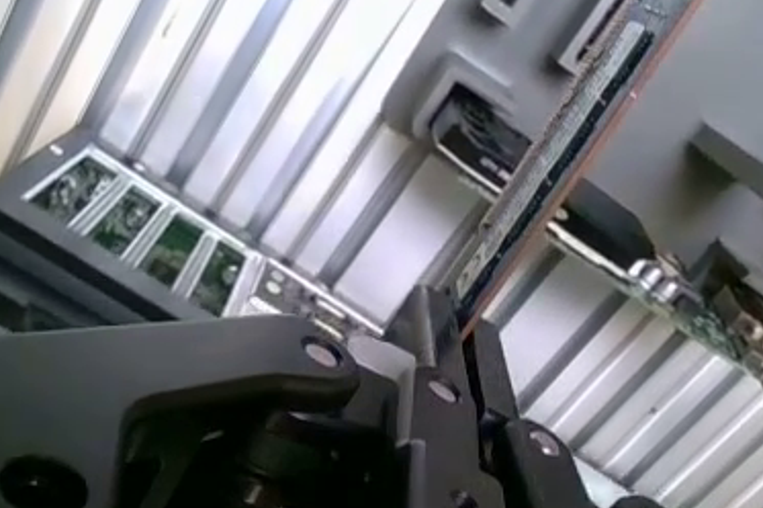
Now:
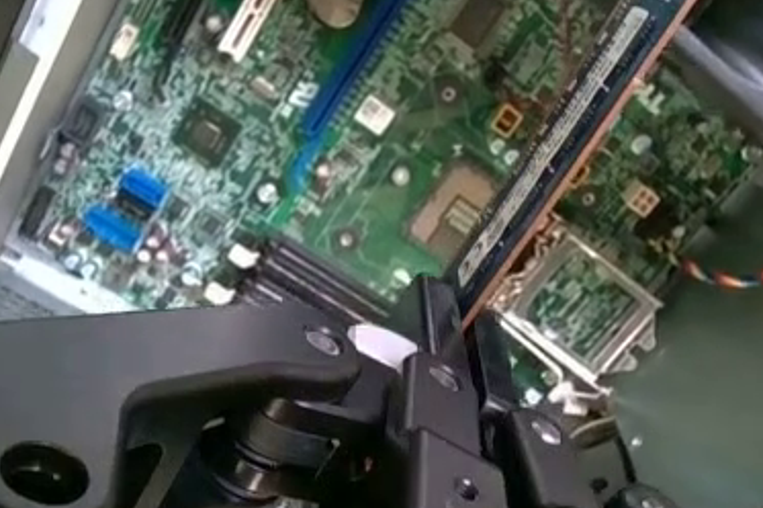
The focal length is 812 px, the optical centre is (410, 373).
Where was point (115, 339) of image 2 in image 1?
on the gripper
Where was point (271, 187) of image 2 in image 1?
hidden
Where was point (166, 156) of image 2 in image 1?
out of view
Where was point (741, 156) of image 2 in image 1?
hidden
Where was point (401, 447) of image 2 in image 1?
on the gripper
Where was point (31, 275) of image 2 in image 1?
out of view
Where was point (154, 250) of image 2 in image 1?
out of view
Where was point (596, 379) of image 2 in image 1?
out of view
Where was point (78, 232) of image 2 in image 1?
out of view
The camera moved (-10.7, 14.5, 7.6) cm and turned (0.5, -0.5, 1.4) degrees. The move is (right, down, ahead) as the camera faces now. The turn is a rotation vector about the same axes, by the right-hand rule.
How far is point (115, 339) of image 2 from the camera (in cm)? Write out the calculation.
Match in image 1: it moves with the camera, so can't triangulate
Depth by eye ≈ 8.8 cm
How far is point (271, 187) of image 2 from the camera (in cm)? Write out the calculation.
Match in image 1: hidden, so can't triangulate
Depth by eye ≈ 34.2 cm
